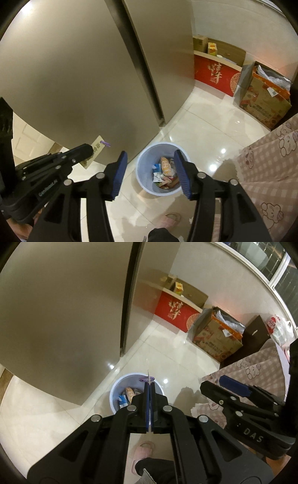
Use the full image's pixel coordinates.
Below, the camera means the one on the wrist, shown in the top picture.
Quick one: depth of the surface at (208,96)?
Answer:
0.902 m
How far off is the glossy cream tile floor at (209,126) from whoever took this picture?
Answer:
0.766 m
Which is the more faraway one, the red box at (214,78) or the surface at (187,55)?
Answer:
The red box at (214,78)
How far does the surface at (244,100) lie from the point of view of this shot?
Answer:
0.672 m
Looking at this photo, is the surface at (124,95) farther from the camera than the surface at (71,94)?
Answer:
Yes
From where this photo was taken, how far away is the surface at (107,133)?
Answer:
0.464 m
